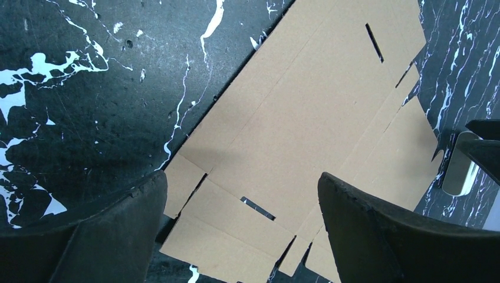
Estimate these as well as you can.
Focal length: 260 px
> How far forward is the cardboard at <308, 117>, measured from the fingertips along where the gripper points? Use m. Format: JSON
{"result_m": 0.083}
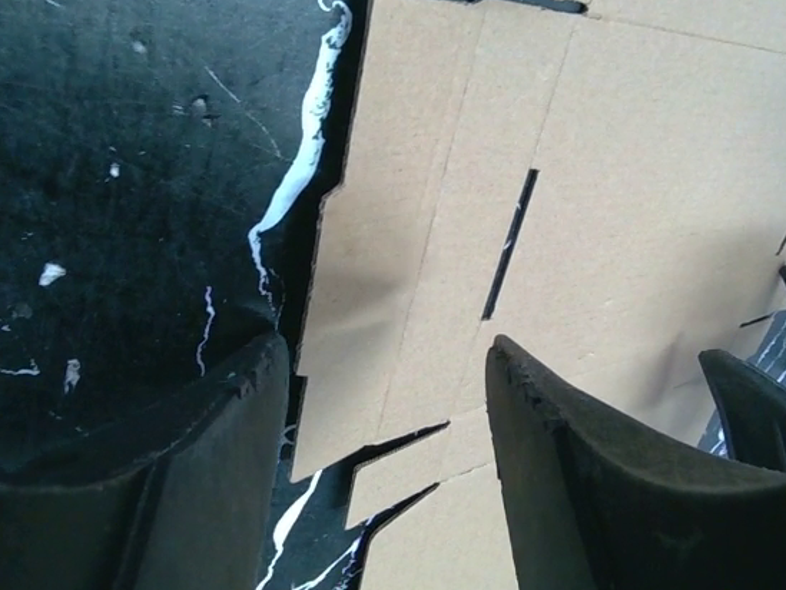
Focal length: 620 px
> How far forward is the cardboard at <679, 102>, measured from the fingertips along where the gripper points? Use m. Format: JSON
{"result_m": 0.081}
